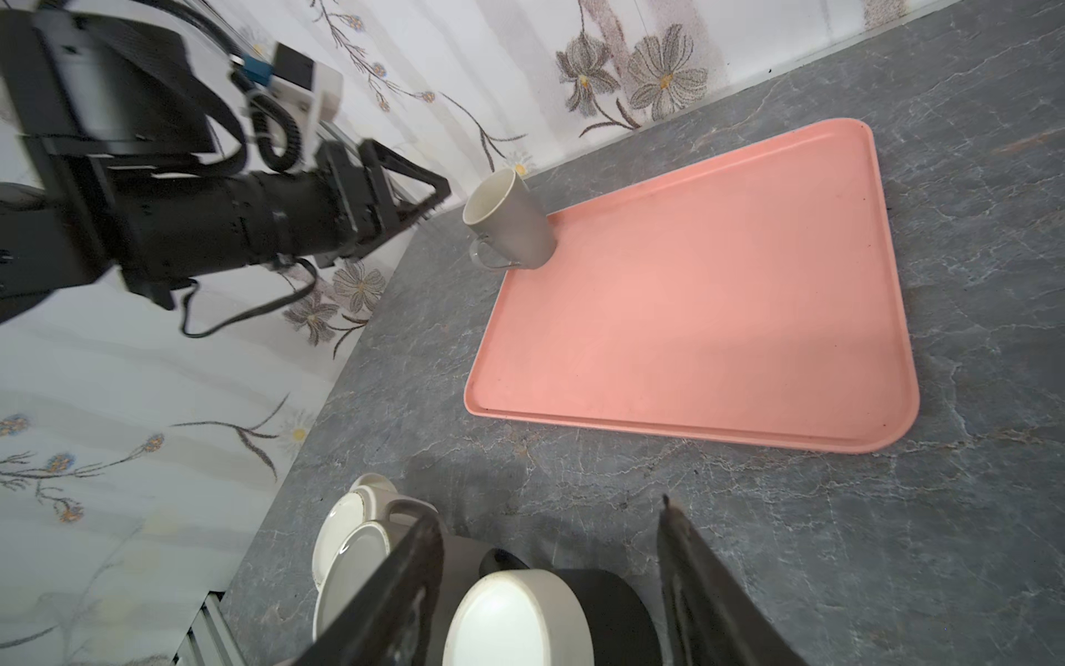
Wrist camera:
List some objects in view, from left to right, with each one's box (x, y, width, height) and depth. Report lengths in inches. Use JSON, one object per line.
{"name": "white cup", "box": [312, 474, 125, 118], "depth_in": 13.2}
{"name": "gray mug", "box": [463, 169, 93, 102], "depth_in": 16.2}
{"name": "pink tray", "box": [465, 119, 454, 334], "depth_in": 11.8}

